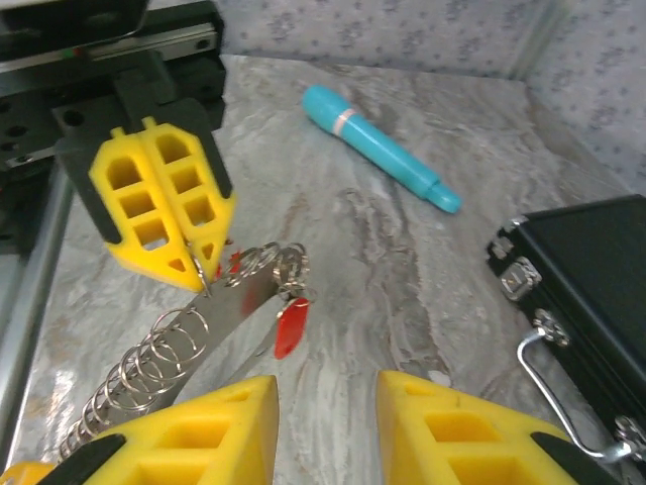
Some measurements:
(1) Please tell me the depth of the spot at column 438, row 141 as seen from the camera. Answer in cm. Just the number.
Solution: 54.7
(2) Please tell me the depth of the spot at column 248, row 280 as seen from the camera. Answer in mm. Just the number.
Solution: 171
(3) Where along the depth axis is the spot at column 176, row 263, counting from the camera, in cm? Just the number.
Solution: 14.8
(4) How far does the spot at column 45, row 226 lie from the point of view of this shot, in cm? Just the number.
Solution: 33.7
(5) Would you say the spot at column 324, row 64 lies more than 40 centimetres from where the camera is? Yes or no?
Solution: Yes
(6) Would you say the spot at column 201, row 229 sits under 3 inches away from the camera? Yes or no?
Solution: No
